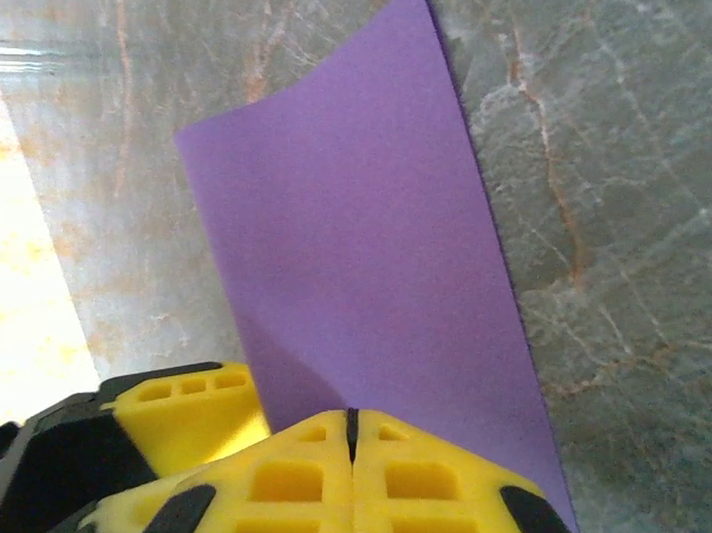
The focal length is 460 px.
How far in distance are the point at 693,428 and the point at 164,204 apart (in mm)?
210

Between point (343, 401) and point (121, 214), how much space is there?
0.705 feet

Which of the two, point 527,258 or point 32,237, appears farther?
point 32,237

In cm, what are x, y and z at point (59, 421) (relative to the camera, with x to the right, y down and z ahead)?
(-8.5, 4.5, 13.2)

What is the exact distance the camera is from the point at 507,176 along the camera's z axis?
8.0 cm

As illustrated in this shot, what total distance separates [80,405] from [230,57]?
0.116 m

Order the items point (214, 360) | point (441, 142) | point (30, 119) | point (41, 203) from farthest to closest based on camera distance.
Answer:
point (41, 203) → point (30, 119) → point (214, 360) → point (441, 142)

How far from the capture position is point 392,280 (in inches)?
4.24

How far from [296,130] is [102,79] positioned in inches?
7.08

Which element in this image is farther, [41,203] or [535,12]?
[41,203]

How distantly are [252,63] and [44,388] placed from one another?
24.47 inches

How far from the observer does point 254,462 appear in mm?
70

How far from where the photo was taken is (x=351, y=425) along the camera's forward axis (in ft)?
0.272

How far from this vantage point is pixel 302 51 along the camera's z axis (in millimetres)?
112

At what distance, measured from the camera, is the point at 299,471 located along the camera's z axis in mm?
72

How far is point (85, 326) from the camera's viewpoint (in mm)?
529

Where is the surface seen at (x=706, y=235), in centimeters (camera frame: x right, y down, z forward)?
(4.6, -0.4, 6.0)

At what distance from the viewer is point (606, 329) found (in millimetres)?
74

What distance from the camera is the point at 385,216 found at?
10.4cm

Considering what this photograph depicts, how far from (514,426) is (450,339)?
0.070 feet

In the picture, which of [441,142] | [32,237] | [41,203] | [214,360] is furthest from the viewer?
[32,237]

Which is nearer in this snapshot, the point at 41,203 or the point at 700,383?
the point at 700,383

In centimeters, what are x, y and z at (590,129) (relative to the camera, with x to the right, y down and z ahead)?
(3.5, -2.0, 6.7)
